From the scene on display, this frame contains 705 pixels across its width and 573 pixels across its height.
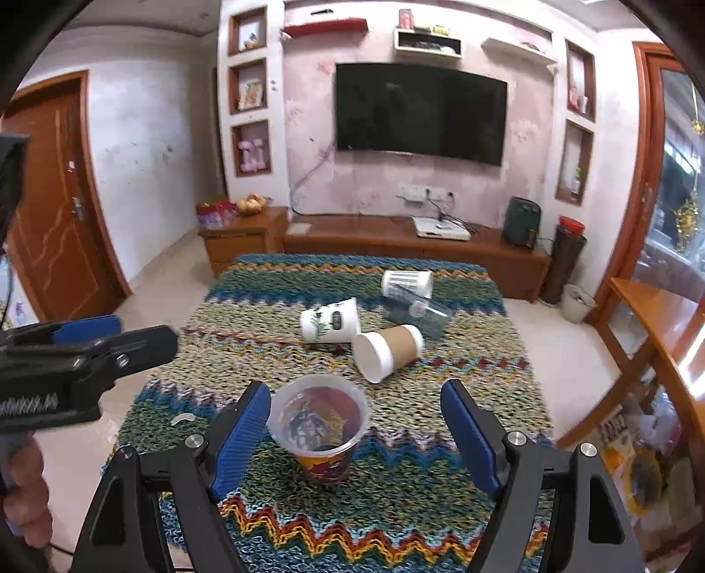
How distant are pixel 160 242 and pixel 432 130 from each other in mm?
2463

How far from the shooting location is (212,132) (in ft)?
7.494

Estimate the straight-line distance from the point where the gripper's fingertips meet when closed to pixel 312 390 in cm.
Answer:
14.2

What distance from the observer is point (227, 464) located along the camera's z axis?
6.7 centimetres

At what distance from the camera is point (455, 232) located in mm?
1463

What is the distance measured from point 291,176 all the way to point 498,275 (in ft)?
4.845

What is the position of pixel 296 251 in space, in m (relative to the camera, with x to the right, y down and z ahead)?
(-0.356, -0.355, 1.551)

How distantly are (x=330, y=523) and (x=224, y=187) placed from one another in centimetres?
341.7

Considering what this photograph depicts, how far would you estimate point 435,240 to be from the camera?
1454 millimetres

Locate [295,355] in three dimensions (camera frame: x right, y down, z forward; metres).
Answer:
(-0.091, 0.067, 0.399)

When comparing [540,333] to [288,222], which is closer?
[540,333]

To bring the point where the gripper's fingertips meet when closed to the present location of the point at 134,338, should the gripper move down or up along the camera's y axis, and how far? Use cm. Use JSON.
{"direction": "up", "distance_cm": 2.5}

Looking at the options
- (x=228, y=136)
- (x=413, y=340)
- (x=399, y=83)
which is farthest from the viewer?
(x=228, y=136)

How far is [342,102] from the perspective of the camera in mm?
1266

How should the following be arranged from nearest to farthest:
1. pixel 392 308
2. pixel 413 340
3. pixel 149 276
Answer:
pixel 413 340 → pixel 392 308 → pixel 149 276

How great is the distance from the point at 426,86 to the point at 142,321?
92.79 inches

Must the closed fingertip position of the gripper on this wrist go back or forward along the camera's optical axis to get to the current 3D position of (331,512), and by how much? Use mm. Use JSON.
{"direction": "forward", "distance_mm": 103}

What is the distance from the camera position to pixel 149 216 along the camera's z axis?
1.815 metres

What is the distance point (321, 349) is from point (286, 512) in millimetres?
245

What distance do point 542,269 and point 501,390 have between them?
1.508m

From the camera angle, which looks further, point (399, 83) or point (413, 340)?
point (399, 83)

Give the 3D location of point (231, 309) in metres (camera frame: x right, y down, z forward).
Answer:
(-0.250, -0.003, 0.503)

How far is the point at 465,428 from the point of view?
85 mm

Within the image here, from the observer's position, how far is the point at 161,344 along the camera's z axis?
103 millimetres

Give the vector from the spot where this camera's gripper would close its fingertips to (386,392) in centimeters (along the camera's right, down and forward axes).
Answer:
(4.0, 7.4, 23.1)

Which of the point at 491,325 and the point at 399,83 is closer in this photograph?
the point at 491,325

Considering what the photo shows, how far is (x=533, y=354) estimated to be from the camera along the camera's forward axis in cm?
123.7
